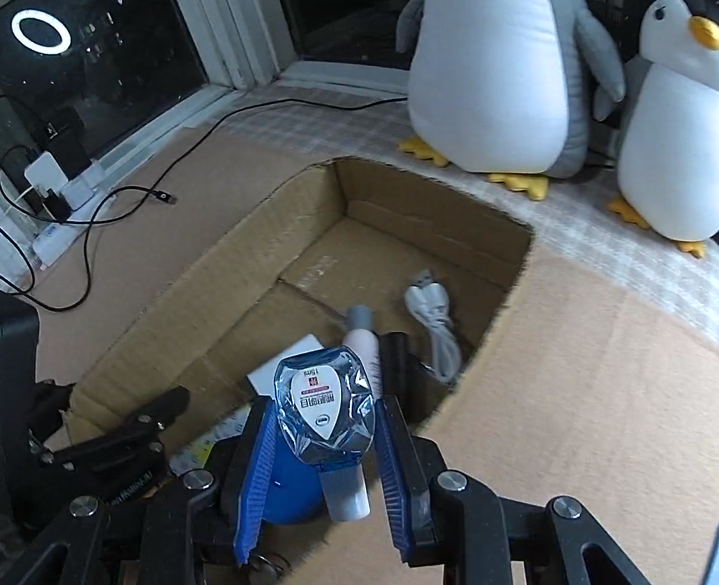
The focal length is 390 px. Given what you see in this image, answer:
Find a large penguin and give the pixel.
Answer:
[497,40]

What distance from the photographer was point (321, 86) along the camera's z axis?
507 millimetres

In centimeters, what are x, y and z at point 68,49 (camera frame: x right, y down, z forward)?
(-38.8, -34.6, 33.7)

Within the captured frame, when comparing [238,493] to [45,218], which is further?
[45,218]

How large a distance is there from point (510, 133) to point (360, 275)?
16.8 centimetres

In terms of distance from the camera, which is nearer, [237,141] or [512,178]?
[512,178]

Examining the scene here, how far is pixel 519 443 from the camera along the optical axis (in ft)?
0.633

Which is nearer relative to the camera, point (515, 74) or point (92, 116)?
point (515, 74)

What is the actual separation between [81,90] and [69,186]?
0.533 ft

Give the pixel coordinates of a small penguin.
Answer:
(690, 123)

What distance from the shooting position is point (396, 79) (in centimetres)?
45.2

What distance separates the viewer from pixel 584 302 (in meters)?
0.240

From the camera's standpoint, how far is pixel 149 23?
0.415 metres

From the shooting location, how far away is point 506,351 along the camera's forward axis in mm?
228

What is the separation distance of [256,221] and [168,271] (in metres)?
0.126

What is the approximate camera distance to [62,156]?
35.5 cm

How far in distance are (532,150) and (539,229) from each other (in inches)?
2.59

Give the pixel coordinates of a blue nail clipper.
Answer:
(717,580)

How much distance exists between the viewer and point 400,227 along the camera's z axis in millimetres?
283

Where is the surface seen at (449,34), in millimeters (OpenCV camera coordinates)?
(77, -206, 254)
